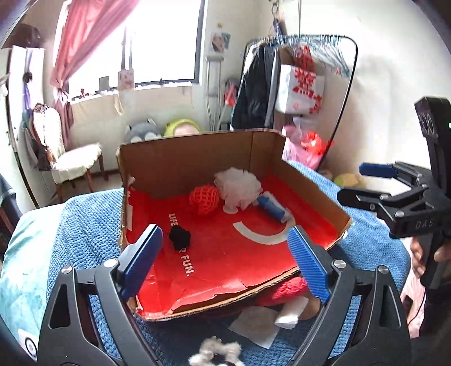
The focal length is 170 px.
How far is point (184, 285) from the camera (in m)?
0.21
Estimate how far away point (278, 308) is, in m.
0.18
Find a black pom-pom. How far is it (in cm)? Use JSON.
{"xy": [179, 238], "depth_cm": 26.4}
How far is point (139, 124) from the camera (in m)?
1.55
